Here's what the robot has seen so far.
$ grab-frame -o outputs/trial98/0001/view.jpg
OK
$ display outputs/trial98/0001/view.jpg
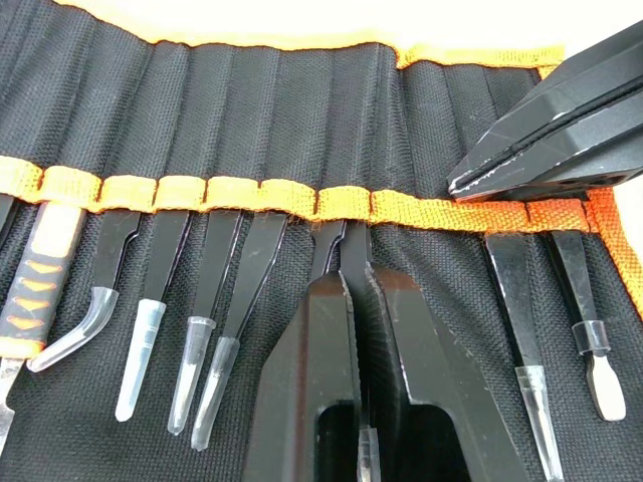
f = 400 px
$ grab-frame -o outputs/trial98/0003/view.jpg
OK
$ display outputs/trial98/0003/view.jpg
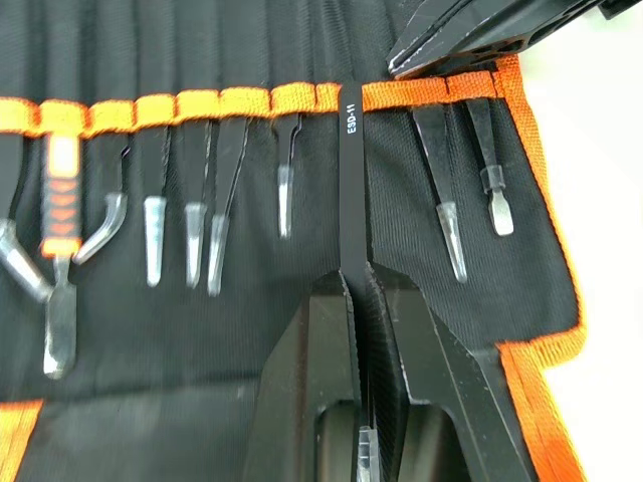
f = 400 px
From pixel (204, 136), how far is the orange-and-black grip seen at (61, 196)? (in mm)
49 mm
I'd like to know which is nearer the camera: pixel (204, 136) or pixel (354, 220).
pixel (354, 220)
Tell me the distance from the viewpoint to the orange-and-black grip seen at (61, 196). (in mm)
124 mm
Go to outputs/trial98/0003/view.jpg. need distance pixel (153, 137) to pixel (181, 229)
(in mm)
33 mm
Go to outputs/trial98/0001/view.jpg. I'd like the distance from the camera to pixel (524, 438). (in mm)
95 mm
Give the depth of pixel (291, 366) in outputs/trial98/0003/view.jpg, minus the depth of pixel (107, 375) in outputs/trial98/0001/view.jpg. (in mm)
-30 mm
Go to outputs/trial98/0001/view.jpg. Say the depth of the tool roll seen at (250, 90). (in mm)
131 mm
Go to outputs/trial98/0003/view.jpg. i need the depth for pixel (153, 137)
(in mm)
132 mm
